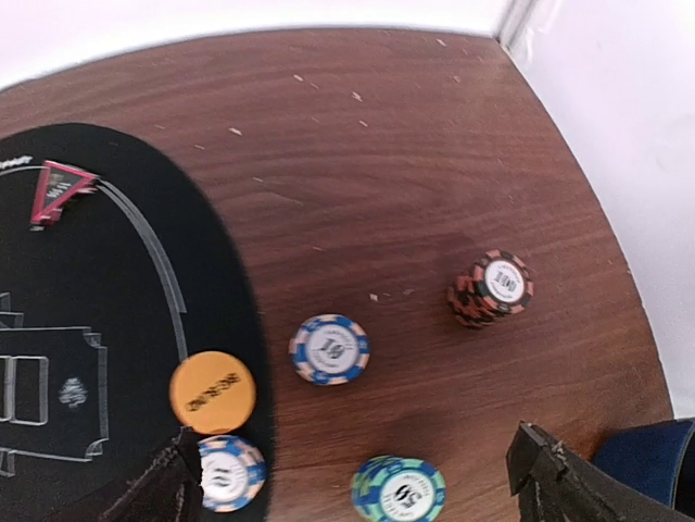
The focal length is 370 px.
Compute the depth of the blue chip @ 328,349 in camera coordinates. In cm, please. 20.0 cm.
The orange button @ 212,392 or the point at 605,262: which one is nearer the camera? The orange button @ 212,392.
Give me the range from the camera to the point at 536,145. In cm, please. 32.3 cm.
Report the depth value at the point at 210,85. In cm, please. 29.7 cm.
